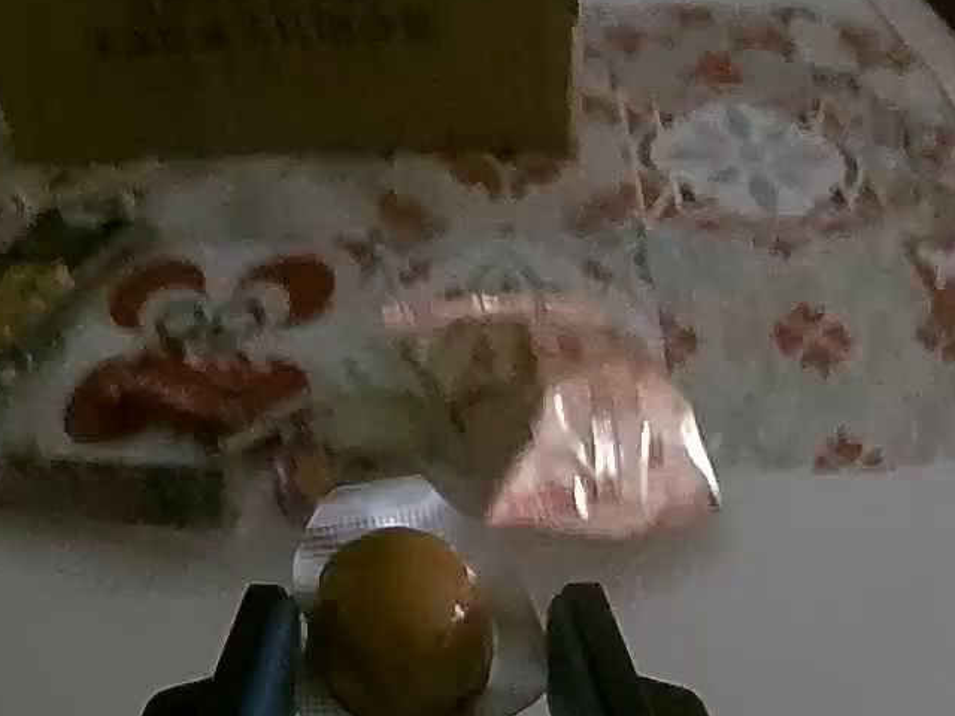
Operator: How wide is the round brown snack where the fingers would close on it (cm)?
Robot: 2.5 cm.
